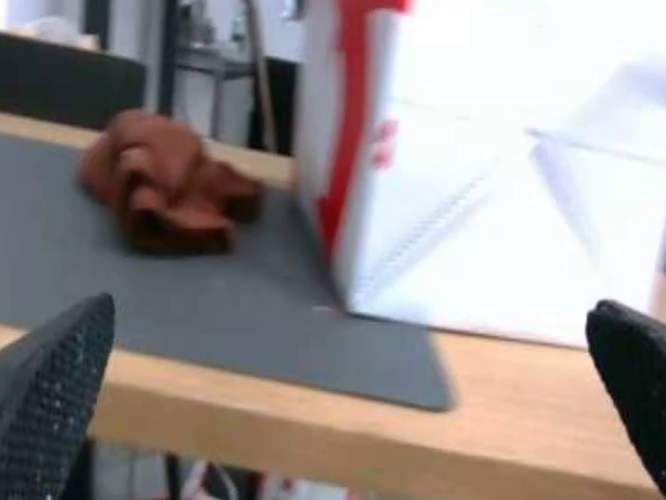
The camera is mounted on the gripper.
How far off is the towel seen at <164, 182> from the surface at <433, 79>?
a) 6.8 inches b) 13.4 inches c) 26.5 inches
a)

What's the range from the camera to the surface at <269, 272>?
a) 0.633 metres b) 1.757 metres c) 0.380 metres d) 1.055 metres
c)

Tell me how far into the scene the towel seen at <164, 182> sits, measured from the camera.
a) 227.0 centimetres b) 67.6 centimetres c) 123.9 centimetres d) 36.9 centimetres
d)

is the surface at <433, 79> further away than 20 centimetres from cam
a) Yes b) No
a)

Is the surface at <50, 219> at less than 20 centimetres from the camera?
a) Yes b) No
b)

